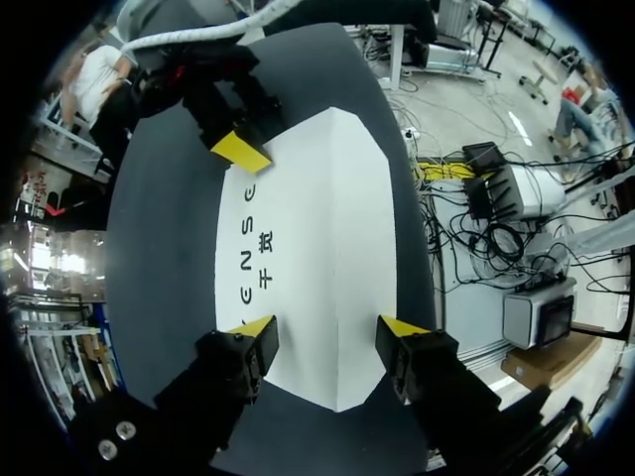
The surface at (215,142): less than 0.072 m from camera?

no

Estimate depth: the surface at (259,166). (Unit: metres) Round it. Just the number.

0.14

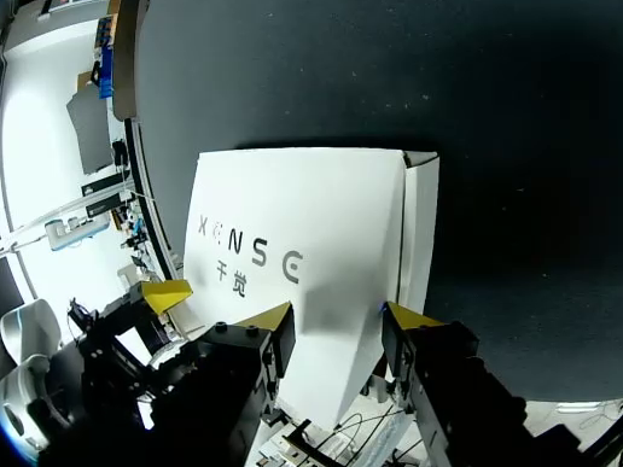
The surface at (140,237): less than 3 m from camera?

yes

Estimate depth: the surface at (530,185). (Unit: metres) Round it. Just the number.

0.08

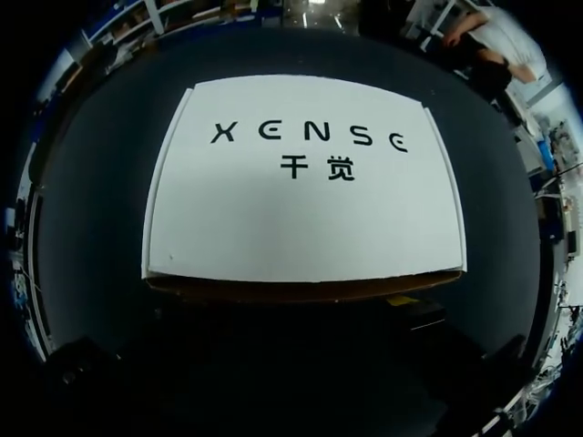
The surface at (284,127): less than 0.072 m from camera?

no

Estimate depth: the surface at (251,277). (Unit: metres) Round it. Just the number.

0.08

